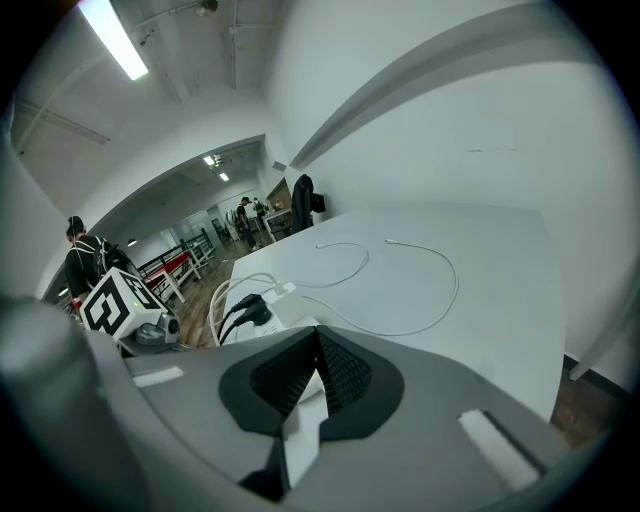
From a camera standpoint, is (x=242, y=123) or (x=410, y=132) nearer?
(x=410, y=132)

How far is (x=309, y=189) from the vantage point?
1.702 m

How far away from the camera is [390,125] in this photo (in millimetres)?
756

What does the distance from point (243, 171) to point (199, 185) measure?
6.024 feet

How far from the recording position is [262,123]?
6.681 ft

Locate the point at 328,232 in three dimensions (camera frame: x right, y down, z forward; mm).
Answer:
(38, -98, 723)

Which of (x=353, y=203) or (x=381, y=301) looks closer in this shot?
(x=381, y=301)

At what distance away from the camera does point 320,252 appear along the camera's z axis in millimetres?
532

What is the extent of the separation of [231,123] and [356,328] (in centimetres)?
321.1

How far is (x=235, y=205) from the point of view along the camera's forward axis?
5.474 meters

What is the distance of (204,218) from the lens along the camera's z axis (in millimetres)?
5006

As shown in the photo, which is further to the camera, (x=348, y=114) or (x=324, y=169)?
(x=324, y=169)

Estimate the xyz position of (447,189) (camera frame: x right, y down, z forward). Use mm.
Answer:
(709, -354, 654)

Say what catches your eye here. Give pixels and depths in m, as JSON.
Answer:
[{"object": "strip", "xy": [271, 328], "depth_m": 0.225}]

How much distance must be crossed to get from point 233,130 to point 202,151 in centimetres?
62.1

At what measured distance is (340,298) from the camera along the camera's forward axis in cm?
28.6

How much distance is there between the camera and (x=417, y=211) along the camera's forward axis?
2.007 feet

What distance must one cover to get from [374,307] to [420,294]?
0.084 m
